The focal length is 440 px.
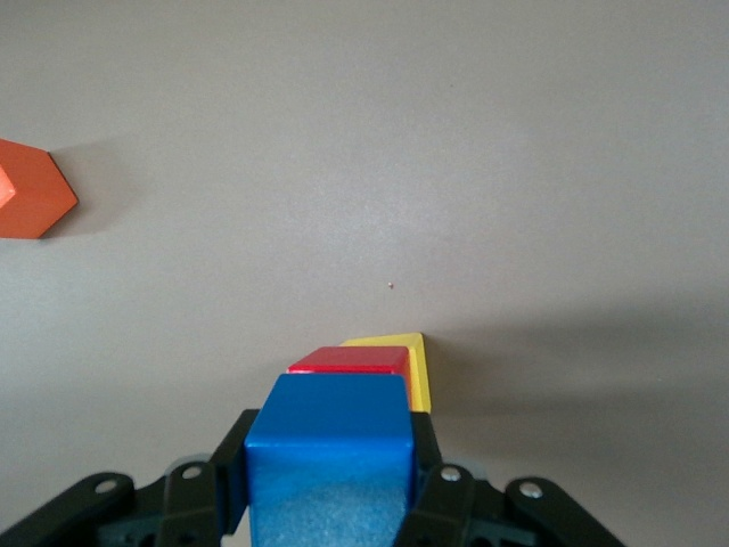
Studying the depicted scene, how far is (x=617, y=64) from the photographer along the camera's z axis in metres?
0.249

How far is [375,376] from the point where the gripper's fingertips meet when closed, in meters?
0.027

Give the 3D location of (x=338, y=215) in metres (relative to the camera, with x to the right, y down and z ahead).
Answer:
(-0.018, -0.038, 0.284)

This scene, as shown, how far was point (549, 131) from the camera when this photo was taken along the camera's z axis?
257mm

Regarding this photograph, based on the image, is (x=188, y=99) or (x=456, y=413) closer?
(x=456, y=413)

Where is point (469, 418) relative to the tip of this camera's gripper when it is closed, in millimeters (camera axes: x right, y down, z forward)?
(74, 29, 107)

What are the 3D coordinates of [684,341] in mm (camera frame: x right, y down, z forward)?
(179, 37, 246)

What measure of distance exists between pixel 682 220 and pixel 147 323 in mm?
348

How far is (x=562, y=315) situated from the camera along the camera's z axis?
259 millimetres

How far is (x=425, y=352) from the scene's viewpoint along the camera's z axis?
27.5cm

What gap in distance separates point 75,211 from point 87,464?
0.625 ft

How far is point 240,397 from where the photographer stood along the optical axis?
301 millimetres

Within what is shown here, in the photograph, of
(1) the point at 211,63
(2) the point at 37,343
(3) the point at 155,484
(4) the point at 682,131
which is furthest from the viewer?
(2) the point at 37,343

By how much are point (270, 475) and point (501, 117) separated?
23.0 cm

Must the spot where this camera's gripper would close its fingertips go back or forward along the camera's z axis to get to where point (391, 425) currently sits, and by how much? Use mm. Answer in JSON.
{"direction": "back", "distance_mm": 22}

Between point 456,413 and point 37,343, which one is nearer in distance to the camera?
point 456,413

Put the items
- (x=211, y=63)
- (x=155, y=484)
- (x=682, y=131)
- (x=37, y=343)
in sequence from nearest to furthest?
(x=155, y=484)
(x=682, y=131)
(x=211, y=63)
(x=37, y=343)

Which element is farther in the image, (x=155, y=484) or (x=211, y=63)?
(x=211, y=63)

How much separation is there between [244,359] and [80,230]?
0.160m

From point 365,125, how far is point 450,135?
0.054m

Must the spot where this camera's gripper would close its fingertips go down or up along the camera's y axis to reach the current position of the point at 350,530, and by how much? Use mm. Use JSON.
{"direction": "down", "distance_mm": 19}

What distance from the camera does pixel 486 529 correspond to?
4.06 inches

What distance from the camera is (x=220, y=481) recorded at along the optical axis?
0.118 meters

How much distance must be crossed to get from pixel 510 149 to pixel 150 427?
31.0 centimetres

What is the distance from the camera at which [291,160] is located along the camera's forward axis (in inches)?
11.37

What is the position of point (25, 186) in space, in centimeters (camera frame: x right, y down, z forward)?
(-22.6, -5.9, 28.9)

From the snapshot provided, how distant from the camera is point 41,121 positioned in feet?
1.077
